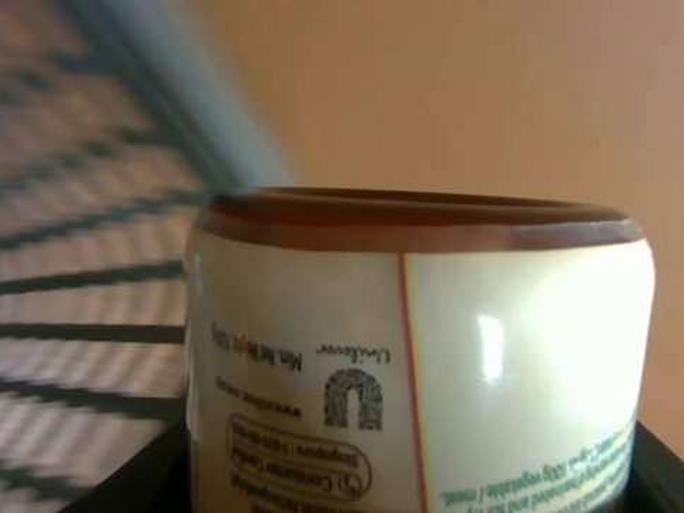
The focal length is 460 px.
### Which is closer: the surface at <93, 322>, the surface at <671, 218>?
The surface at <93, 322> is closer to the camera.

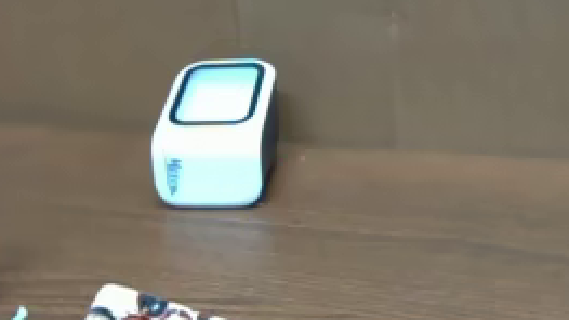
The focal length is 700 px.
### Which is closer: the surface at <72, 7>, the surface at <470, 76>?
The surface at <470, 76> is closer to the camera.

